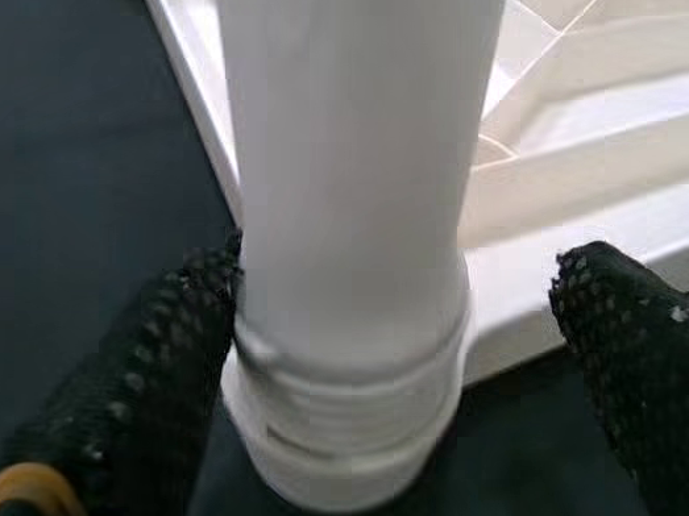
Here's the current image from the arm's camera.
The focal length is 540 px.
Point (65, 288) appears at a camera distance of 0.14 m.
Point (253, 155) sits 0.07 m from the camera.
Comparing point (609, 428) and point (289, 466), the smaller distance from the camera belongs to point (609, 428).
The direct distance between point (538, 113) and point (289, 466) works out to 0.17 m.
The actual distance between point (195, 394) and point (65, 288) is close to 0.09 m.
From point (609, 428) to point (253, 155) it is 0.07 m.
